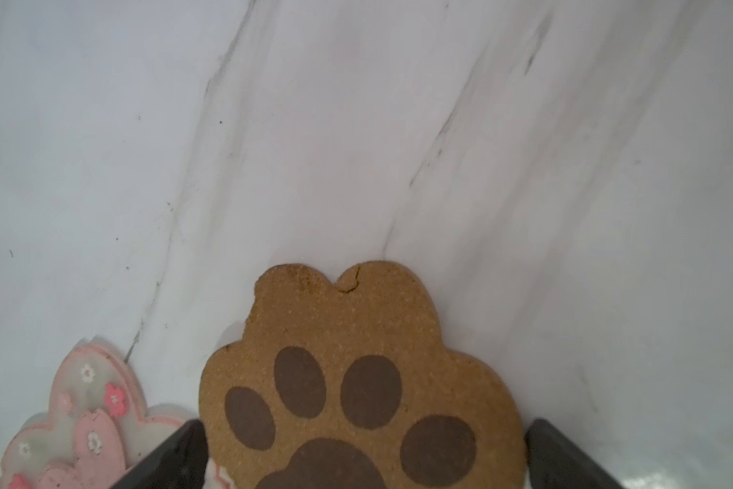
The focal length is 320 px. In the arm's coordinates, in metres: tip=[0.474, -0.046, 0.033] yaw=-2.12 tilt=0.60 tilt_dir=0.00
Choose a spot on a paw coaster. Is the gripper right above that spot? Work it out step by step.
Paw coaster: pixel (366, 427)
Going straight down, the gripper lands at: (372, 417)
Gap right in the image: about -0.002 m
Gap up in the image: about -0.004 m
Image right, in the arm's axes = (cos(yaw), sin(yaw)) = (cos(-2.12), sin(-2.12)) = (-0.522, -0.853)
Image up, in the arm's axes = (-sin(yaw), cos(yaw)) = (0.853, -0.522)
Move = gap right * image right + gap up * image up = -0.002 * (-0.522, -0.853) + (-0.004) * (0.853, -0.522) = (-0.002, 0.004) m
New position = tip + move = (0.474, -0.046) + (-0.002, 0.004) = (0.472, -0.042) m
Length of the move = sqrt((-0.002)^2 + 0.004^2) = 0.004 m
Lined up (within 0.02 m)? 0.004 < 0.02, so yes
